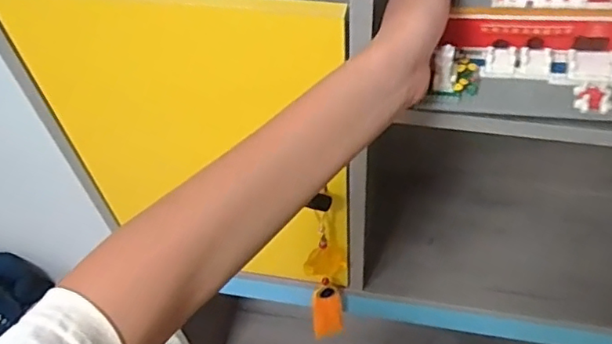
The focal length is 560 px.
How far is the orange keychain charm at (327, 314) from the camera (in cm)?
73.1
